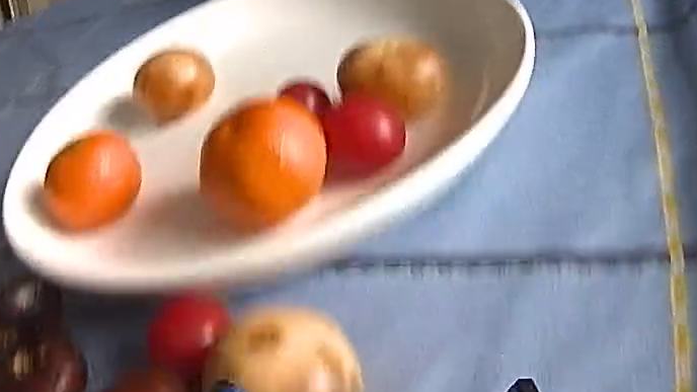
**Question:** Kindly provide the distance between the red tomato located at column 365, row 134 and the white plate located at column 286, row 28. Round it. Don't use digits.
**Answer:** seventeen centimetres

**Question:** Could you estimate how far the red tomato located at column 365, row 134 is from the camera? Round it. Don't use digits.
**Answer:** twenty-three centimetres

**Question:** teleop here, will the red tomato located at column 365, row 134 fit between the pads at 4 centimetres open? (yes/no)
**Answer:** yes

